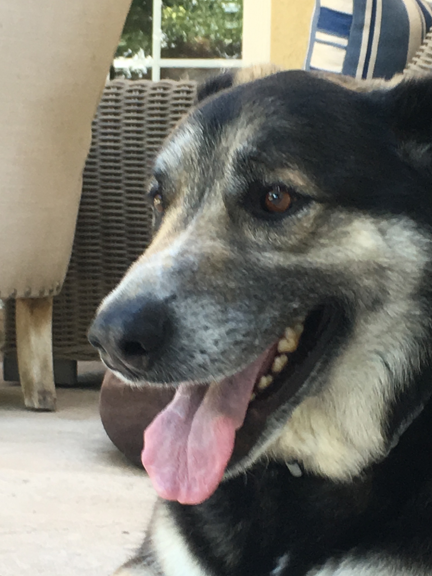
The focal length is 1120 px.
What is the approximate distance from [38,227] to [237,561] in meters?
2.81

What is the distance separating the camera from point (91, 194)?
17.5 feet

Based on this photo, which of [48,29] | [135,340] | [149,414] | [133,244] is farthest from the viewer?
[133,244]

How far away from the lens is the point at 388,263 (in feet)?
5.71

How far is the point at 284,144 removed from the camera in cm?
175

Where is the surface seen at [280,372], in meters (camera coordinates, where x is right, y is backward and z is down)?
(0.10, -1.78, 0.13)

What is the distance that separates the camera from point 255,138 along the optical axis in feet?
5.84

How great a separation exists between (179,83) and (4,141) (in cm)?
115

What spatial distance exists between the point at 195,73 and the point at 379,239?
7.53 meters

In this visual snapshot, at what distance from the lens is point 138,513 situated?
10.2 feet

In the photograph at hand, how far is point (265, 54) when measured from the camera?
8695 millimetres

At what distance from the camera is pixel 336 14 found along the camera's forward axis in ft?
13.7

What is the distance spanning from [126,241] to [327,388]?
352 centimetres

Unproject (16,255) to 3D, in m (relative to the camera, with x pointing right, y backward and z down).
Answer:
(-0.76, -4.37, -0.12)

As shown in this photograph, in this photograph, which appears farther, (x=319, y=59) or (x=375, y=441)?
(x=319, y=59)

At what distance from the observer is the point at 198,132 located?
74.2 inches

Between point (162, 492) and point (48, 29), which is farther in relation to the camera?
point (48, 29)

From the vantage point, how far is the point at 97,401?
17.2 ft

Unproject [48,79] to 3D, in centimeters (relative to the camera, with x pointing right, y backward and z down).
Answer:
(-63, -430, -78)

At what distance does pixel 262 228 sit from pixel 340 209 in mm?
125

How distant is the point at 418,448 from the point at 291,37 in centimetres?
720

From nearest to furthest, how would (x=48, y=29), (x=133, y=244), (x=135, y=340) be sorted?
1. (x=135, y=340)
2. (x=48, y=29)
3. (x=133, y=244)
